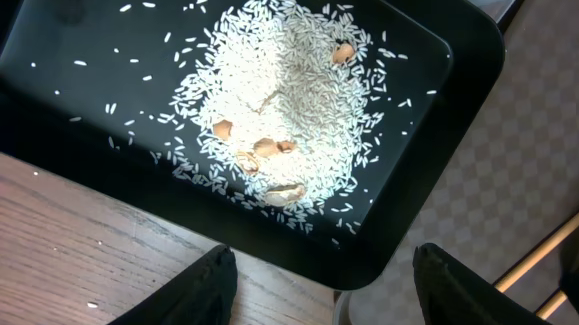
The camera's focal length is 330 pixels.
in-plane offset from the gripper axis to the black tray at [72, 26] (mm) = 146 left, 53 up
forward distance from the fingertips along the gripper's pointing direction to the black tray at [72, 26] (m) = 0.129
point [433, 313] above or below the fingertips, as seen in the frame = below
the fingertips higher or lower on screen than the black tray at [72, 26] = lower
